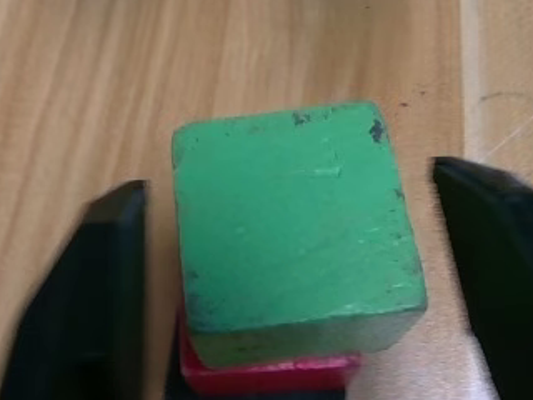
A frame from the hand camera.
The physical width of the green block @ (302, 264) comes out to 4 cm.
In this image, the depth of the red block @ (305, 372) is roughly 15 cm.
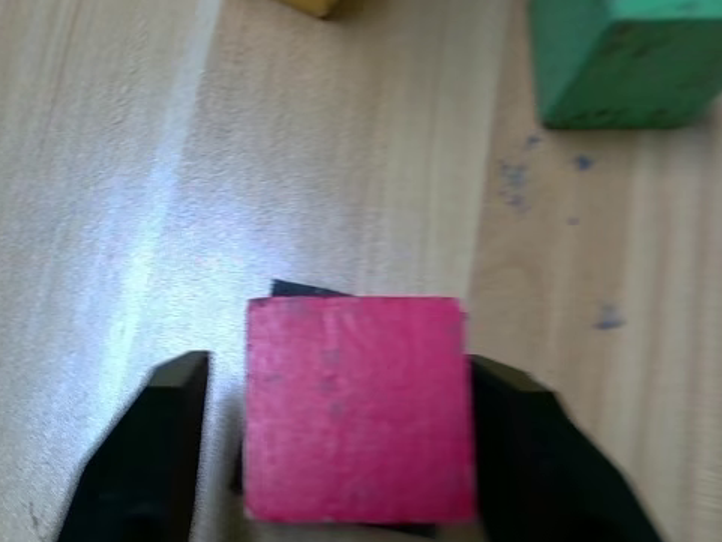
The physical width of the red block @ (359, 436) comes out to 4 cm.
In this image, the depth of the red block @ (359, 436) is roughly 11 cm.
